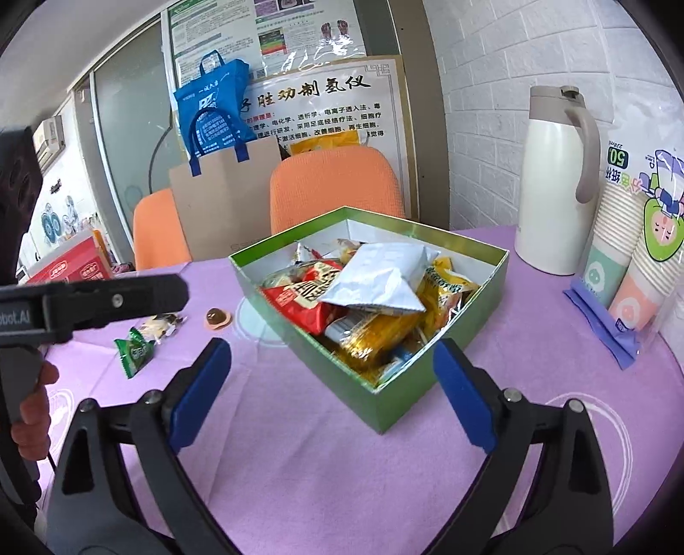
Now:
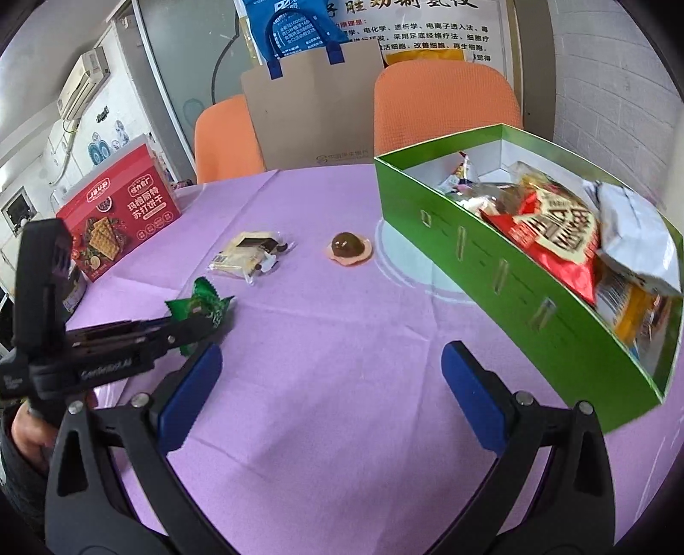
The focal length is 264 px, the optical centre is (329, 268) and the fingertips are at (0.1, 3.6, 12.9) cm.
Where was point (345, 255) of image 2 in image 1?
[214, 322]
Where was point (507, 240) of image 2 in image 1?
[269, 304]
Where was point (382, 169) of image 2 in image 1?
[232, 265]
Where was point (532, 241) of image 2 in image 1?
[290, 300]
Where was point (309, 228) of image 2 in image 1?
[198, 307]
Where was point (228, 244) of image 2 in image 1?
[148, 319]
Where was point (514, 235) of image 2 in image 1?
[278, 298]
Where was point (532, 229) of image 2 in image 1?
[294, 292]
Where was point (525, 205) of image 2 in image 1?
[306, 276]
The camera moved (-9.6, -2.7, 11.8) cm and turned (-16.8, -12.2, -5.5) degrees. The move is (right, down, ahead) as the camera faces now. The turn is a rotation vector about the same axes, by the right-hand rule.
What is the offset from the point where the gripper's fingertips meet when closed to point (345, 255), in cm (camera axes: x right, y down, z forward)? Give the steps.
In image 1: (214, 322)
Lens distortion: too large to triangulate
Depth ≈ 23.0 cm
Right of the camera = (x − centre x) × depth / focal length = (345 − 329) × 23.0 / 264 = 1.4 cm
Down from the camera = (y − centre y) × depth / focal length = (255 − 268) × 23.0 / 264 = -1.1 cm
From the fingertips = (right, down, depth) − fingertips = (1.4, -1.1, 23.0) − (0.1, 3.6, 12.9) = (1.3, -4.7, 10.1) cm
Between the fingers? no
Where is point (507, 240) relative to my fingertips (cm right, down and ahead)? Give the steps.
In image 1: (269, 304)
Lens distortion: too large to triangulate
Depth ≈ 11.6 cm
Right of the camera ≈ 9.4 cm
Down from the camera ≈ -1.5 cm
From the fingertips = (right, down, depth) − fingertips = (9.4, -1.5, 11.6) − (0.1, 3.6, 12.9) = (9.3, -5.1, -1.3) cm
Between the fingers? no
